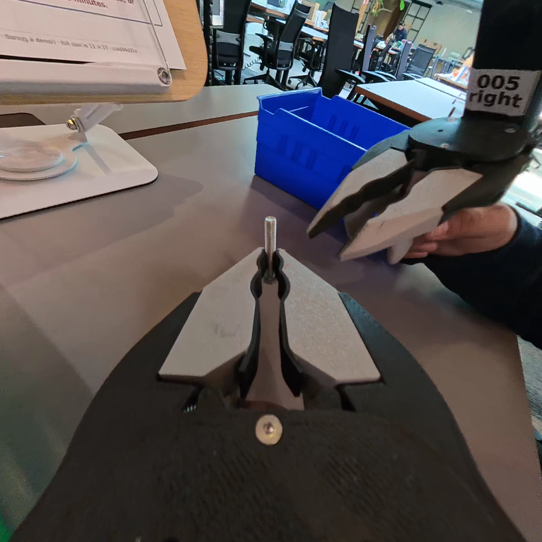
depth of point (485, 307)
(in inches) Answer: I'd estimate 10.4 inches.
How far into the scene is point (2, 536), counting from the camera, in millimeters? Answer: 104 millimeters or so.
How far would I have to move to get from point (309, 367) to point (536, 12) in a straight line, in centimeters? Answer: Best guess: 21.1 centimeters.
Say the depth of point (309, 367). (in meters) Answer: Estimated at 0.067 meters.
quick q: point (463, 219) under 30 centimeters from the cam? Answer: Yes
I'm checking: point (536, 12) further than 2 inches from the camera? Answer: Yes
